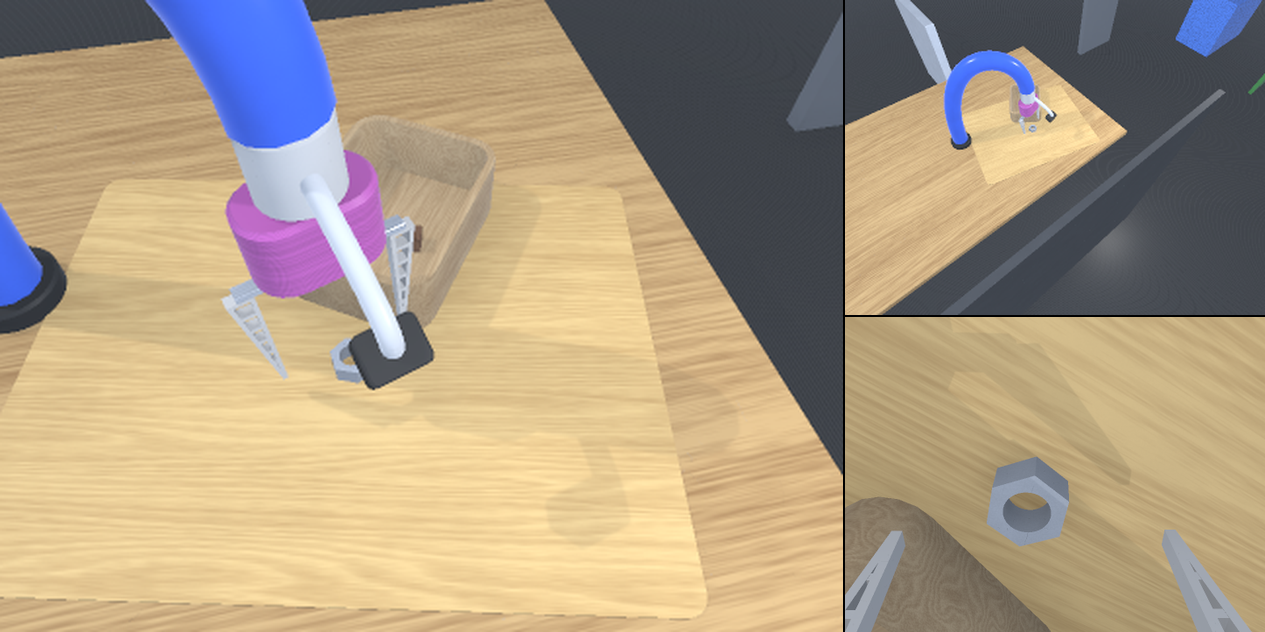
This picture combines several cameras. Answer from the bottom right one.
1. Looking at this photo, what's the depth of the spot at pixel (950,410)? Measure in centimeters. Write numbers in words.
sixteen centimetres
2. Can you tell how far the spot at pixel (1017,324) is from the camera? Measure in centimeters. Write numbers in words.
fifteen centimetres
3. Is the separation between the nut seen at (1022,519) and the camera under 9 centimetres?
no
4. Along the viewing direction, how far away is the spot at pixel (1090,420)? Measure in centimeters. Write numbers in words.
seventeen centimetres
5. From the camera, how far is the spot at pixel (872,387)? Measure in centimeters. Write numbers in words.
sixteen centimetres
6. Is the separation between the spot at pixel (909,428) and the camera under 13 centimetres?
no
